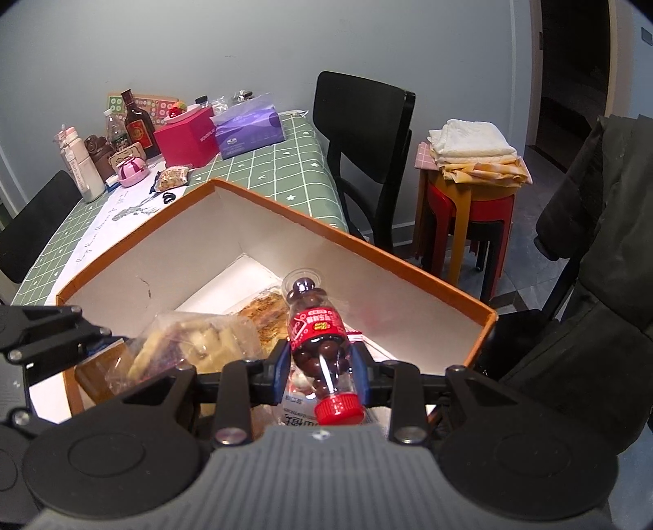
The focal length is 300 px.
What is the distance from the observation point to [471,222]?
2.599 ft

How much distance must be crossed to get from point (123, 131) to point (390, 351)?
104.0 cm

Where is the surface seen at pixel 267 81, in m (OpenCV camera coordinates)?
(-0.165, -0.584, 0.782)

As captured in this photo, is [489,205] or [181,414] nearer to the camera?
[181,414]

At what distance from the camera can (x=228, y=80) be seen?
0.758 m

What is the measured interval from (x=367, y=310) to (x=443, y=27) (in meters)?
1.005

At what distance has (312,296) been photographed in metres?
0.159

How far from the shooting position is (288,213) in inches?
9.03

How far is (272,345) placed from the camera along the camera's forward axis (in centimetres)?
23.0

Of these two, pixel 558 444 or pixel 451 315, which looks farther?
pixel 451 315

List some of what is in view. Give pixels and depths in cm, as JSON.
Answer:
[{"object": "red box", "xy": [188, 139], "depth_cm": 59.6}, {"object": "snack packet", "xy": [174, 177], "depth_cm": 57.9}, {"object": "green checked tablecloth", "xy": [286, 163], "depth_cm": 55.0}, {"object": "black chair", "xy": [363, 135], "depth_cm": 53.7}, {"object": "pink container", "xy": [132, 171], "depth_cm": 66.6}, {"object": "purple tissue box", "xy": [249, 131], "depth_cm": 60.9}]

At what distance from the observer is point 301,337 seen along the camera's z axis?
13.8cm

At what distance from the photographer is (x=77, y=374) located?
0.117 metres

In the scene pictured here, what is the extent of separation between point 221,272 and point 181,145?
429mm

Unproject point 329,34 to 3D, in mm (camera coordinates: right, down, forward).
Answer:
(23, -710, 694)

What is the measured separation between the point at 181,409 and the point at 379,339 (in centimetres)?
20.0

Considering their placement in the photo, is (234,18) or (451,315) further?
(234,18)

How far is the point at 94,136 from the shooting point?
2.374 feet
